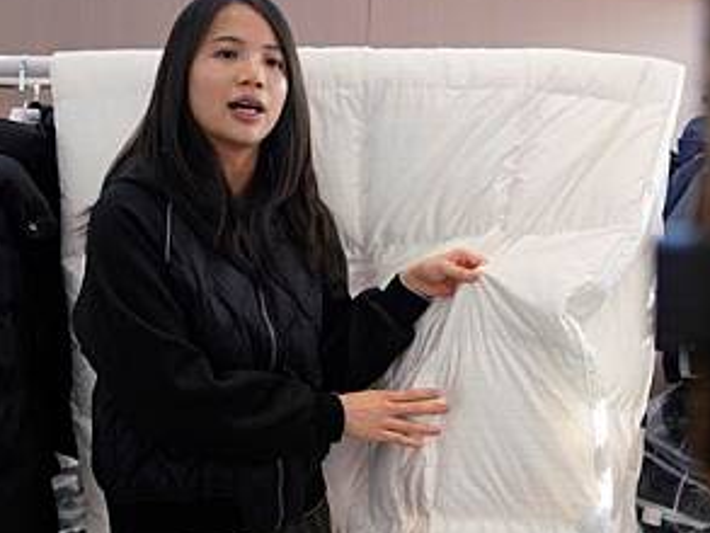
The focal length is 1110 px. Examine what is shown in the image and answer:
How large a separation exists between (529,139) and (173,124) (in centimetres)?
44

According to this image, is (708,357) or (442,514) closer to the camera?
(708,357)

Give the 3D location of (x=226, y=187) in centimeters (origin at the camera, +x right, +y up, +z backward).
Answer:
(-15, 9, -130)

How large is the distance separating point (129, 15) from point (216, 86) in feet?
3.88

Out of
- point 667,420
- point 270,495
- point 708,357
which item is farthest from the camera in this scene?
point 667,420

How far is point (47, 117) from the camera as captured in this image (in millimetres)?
1634

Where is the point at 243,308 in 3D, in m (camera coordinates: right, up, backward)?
(-0.12, -0.05, -1.27)

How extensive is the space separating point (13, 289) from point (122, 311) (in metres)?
0.31

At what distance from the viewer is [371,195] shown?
1.47 m

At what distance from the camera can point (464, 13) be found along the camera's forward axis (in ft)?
8.13

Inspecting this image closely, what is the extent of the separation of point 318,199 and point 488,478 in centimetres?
41

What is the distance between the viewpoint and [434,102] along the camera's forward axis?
4.67 feet

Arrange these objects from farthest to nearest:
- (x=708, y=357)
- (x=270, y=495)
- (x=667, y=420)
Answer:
1. (x=667, y=420)
2. (x=270, y=495)
3. (x=708, y=357)

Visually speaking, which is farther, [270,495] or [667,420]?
[667,420]

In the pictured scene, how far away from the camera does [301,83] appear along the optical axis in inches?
53.1

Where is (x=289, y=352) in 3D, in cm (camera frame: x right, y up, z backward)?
(-7, -10, -130)

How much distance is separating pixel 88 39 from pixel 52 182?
0.85 meters

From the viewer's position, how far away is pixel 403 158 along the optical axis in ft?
4.73

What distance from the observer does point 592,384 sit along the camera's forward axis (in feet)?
4.38

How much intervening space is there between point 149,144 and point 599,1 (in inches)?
49.4

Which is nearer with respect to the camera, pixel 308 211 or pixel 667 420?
pixel 308 211

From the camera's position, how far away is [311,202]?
1377 millimetres

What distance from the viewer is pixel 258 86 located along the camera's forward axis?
4.16ft
